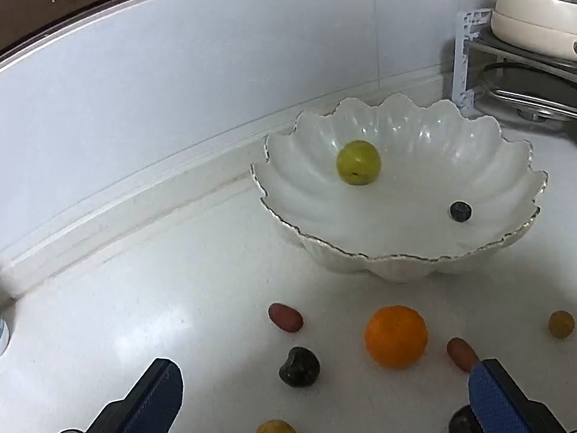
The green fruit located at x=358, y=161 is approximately 48 mm in width.
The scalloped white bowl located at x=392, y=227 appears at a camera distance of 360 mm.
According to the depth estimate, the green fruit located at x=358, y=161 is 394 mm from the camera.
